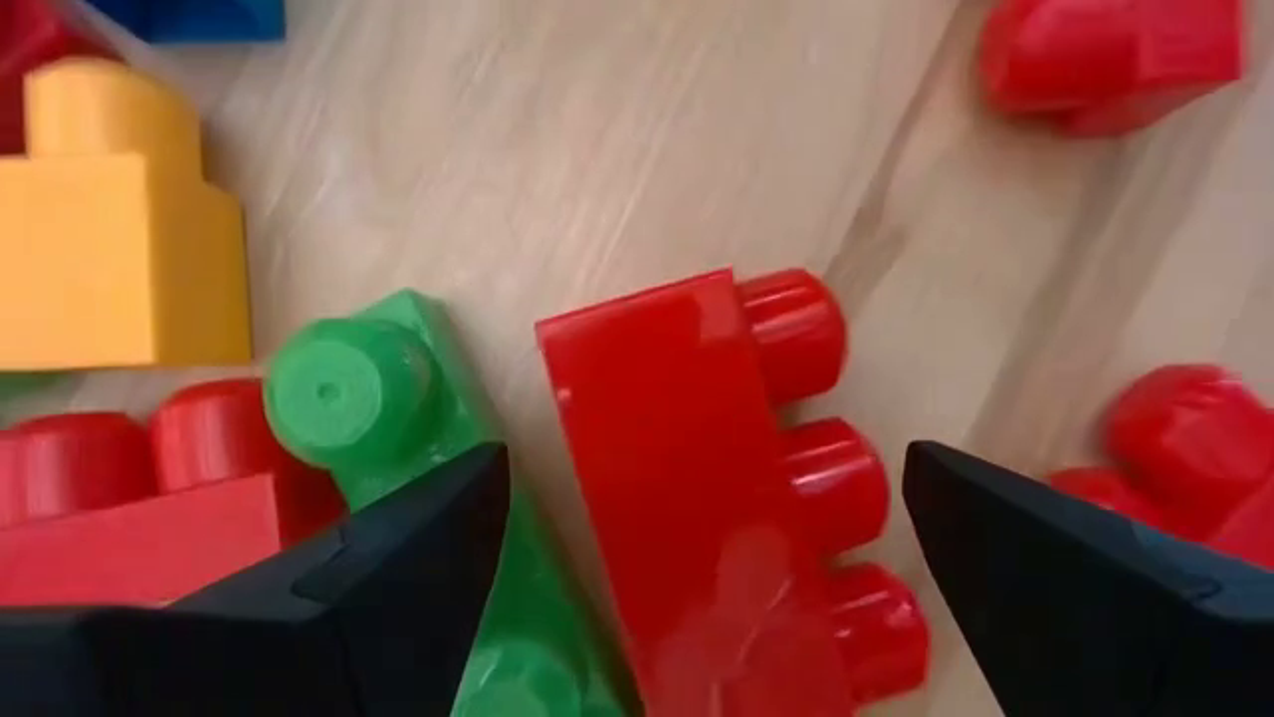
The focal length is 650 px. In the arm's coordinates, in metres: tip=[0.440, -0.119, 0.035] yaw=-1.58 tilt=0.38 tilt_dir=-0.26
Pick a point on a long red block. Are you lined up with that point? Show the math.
Long red block: pixel (687, 478)
Spot straight below the gripper: (695, 471)
Error right in the picture ≈ -0.001 m
Error up in the picture ≈ -0.001 m
Picture right, in the arm's axes = (cos(yaw), sin(yaw)) = (cos(-1.58), sin(-1.58)) = (-0.009, -1.000)
Picture up, in the arm's axes = (-sin(yaw), cos(yaw)) = (1.000, -0.009)
Move = error right · picture right + error up · picture up = -0.001 · (-0.009, -1.000) + (-0.001) · (1.000, -0.009) = (-0.001, 0.001) m
Target = tip + move = (0.440, -0.119) + (-0.001, 0.001) = (0.439, -0.118) m
Length of the move = √((-0.001)² + 0.001²) = 0.001 m
Lined up (within 0.02 m)? 0.001 < 0.02, so yes
